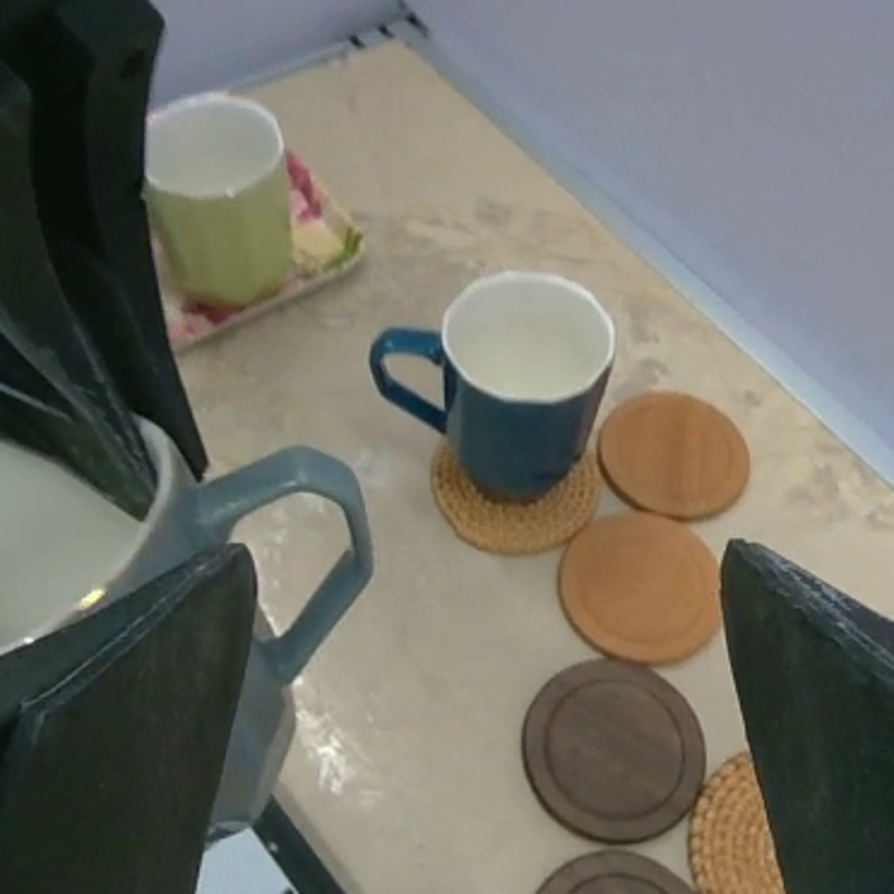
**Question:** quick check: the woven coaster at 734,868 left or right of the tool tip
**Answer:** right

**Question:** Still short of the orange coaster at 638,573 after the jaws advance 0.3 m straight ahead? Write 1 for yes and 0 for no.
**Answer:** 0

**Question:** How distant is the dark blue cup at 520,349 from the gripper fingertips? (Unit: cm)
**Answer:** about 35.0 cm

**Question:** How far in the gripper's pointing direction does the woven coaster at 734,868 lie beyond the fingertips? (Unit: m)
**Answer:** about 0.048 m

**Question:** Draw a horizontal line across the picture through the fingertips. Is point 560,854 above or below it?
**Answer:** below

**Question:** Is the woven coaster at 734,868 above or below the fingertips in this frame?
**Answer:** below

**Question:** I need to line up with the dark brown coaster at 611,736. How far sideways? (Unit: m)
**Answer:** right by 0.059 m

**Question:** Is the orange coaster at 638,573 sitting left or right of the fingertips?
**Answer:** right

